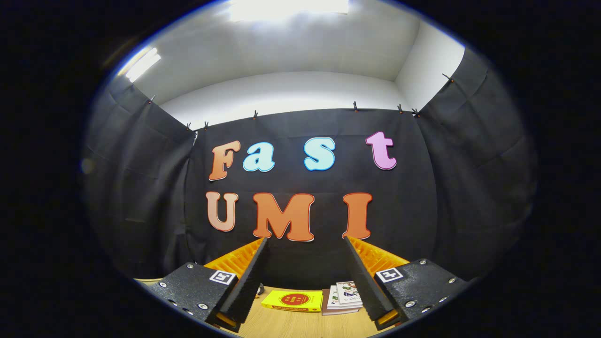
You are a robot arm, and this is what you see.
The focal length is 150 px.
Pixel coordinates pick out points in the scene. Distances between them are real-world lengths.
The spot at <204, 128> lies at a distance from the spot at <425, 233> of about 2.1 m.
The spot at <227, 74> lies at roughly 1.6 m from the camera.
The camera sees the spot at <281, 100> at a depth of 1.5 m.
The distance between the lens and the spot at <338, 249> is 0.7 m.
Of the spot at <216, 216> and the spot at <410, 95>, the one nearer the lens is the spot at <216, 216>.
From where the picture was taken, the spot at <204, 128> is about 1.3 m away.
